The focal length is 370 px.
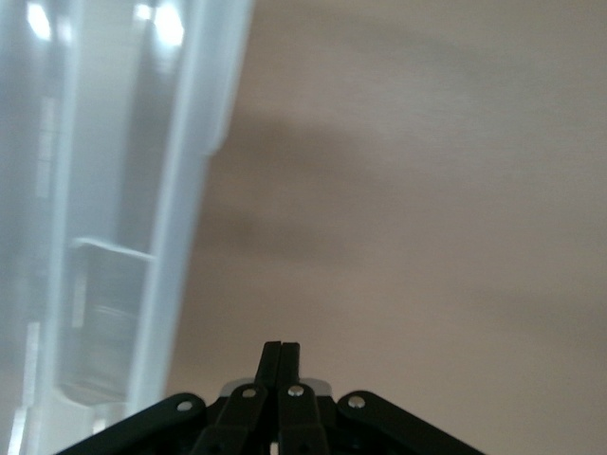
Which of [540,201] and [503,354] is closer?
[540,201]

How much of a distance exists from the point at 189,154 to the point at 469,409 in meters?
0.357

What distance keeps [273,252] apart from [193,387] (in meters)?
0.176

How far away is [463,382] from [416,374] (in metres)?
0.044

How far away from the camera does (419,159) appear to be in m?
0.299

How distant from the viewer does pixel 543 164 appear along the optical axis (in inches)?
11.40

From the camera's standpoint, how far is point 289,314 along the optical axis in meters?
0.348

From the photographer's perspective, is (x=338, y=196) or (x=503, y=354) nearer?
(x=338, y=196)

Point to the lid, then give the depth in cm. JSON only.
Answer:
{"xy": [181, 238], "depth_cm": 33.8}

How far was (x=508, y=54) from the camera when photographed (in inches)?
10.70

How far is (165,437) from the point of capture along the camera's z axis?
0.099m

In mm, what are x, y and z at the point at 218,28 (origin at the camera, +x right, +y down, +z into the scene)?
(-69, -157, 286)

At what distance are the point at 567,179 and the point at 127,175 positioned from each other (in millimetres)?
370

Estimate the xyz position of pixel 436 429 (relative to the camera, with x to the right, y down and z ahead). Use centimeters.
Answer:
(3.5, 5.3, 9.7)

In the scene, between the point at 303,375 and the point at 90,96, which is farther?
the point at 303,375

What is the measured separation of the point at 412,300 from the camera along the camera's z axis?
13.05 inches

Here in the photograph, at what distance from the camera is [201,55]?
0.960ft

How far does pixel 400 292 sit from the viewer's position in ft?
1.084
